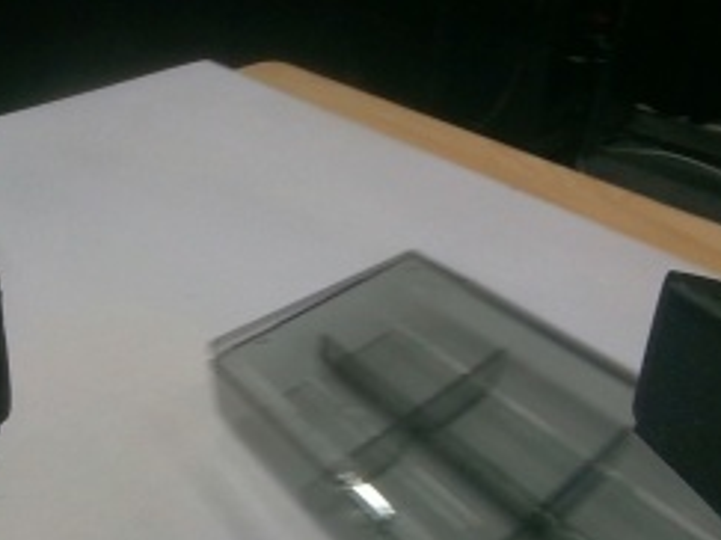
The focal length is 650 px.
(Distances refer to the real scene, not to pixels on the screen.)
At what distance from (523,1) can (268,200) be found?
1.31 metres

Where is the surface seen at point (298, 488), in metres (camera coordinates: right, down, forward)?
(-0.026, 0.088, 0.262)

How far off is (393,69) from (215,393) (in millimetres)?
1473

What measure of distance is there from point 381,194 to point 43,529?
12.43 inches

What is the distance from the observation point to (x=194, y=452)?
27.7cm

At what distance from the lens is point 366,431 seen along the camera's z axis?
0.967 feet

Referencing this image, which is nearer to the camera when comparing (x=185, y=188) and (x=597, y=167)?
(x=185, y=188)

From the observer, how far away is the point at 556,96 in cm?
170.7

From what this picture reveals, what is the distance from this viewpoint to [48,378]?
0.30 metres

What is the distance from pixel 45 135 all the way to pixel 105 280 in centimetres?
24.3

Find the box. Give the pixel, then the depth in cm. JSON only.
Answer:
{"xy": [488, 449], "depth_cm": 29.3}

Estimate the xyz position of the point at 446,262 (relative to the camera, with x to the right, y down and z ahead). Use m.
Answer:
(0.050, -0.005, 0.409)

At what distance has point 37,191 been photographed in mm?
454

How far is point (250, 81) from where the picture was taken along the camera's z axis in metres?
0.66

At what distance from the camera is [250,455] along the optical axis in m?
0.28

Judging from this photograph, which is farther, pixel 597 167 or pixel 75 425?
pixel 597 167

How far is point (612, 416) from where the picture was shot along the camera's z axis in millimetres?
312
